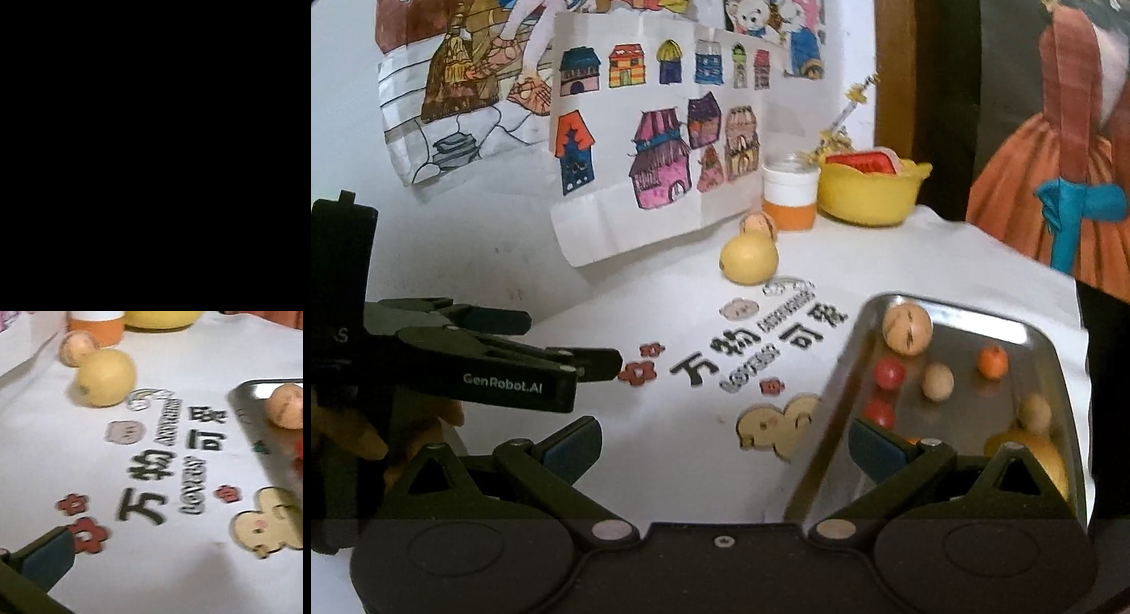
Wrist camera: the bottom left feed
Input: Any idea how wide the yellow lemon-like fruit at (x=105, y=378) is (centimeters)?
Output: Roughly 5.9 centimeters.
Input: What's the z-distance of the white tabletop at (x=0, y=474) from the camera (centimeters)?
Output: Roughly 24.7 centimeters.
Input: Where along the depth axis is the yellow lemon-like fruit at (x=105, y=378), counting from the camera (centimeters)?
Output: Roughly 32.2 centimeters.
